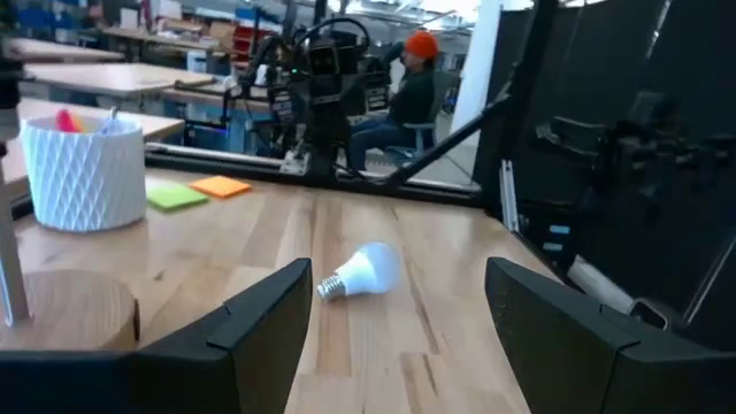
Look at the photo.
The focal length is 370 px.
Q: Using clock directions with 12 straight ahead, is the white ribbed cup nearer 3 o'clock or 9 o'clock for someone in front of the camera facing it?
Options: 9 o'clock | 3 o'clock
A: 3 o'clock
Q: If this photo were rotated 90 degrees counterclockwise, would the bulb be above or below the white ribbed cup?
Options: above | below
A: above
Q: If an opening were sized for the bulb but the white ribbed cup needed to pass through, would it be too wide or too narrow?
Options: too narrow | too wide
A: too narrow
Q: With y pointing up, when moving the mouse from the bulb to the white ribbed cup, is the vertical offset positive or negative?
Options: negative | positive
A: positive
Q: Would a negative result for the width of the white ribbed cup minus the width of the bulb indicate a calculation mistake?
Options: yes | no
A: yes
